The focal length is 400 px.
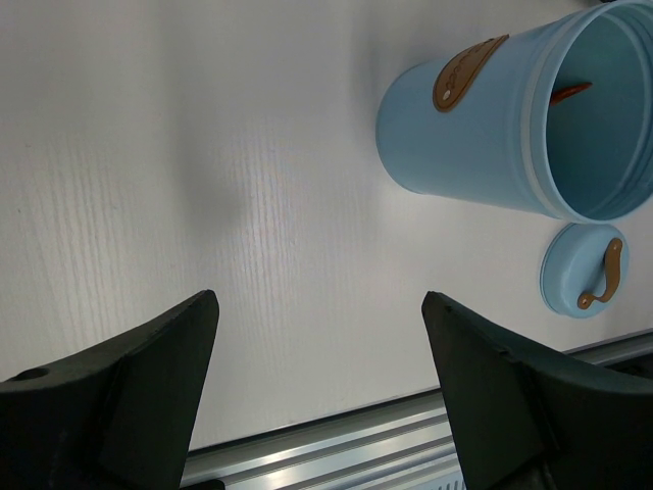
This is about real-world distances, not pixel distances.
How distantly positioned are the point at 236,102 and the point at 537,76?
0.597 ft

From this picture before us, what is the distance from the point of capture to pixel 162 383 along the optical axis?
9.7cm

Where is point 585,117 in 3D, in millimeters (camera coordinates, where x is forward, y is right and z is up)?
(256, 167, 85)

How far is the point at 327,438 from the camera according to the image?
1.190 feet

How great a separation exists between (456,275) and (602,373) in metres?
0.306

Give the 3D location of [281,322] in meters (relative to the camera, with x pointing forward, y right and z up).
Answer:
(0.318, -0.038, -0.059)

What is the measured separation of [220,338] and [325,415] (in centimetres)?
12.6

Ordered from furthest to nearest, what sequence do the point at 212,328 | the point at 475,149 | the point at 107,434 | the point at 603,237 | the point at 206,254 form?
the point at 603,237 > the point at 206,254 > the point at 475,149 > the point at 212,328 > the point at 107,434

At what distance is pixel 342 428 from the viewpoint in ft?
1.204

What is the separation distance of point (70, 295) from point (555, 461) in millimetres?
282

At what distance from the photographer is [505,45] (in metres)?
0.215

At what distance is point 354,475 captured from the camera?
38.5 centimetres

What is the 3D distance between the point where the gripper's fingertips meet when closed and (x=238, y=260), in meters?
0.159

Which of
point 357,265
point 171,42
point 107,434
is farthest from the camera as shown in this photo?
point 357,265

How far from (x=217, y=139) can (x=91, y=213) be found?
0.309 ft

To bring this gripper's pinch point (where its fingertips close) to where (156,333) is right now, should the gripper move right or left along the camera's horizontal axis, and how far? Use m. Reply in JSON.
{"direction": "left", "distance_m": 0.041}

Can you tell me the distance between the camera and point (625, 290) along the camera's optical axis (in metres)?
0.477

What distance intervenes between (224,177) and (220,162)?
0.010m

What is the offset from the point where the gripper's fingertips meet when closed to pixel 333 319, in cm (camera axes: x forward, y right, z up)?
(18.6, 0.6, -4.0)

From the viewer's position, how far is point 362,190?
0.318 meters

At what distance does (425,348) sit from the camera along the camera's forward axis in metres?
0.380

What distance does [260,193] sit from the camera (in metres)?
0.289

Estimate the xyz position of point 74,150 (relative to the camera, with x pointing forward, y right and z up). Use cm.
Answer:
(24.1, -15.5, 6.0)

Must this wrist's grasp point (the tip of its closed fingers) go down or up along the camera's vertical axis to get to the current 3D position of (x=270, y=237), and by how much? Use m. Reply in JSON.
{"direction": "up", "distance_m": 0.028}

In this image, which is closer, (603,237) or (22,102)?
(22,102)

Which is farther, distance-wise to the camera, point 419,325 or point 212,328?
point 419,325

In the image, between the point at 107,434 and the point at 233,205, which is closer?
the point at 107,434
